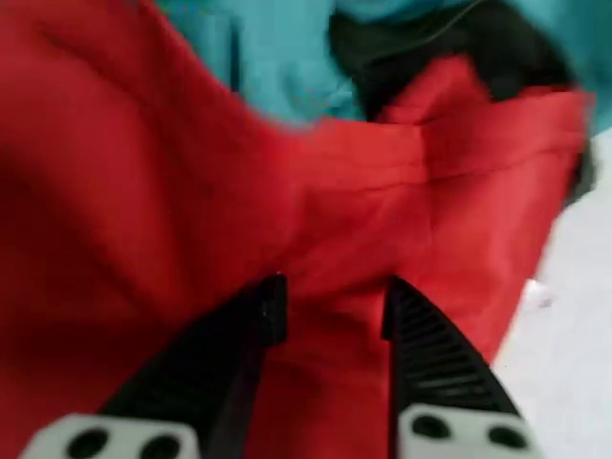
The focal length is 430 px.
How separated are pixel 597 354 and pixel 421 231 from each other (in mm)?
90

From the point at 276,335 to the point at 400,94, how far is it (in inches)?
3.45

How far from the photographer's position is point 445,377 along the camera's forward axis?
0.089 metres

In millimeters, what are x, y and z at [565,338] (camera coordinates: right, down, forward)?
(99, 42, 166)

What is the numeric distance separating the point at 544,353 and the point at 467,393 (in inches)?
4.11

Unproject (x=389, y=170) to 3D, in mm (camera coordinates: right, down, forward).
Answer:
(27, -19, 139)

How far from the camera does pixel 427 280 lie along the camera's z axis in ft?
0.465

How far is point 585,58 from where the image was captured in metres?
0.138

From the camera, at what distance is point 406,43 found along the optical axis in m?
0.137

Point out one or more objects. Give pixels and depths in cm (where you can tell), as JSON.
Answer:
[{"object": "black garment", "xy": [411, 49], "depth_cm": 13.8}, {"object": "red shirt", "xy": [144, 191]}, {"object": "teal shirt", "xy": [269, 57], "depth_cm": 13.3}]

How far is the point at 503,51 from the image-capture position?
0.462 ft

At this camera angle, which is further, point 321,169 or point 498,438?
point 321,169

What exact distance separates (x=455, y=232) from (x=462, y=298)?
0.022 m

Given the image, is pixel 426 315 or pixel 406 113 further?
pixel 406 113

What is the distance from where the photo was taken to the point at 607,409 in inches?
6.62

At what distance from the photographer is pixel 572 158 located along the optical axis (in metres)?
0.140

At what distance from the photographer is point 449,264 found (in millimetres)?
140
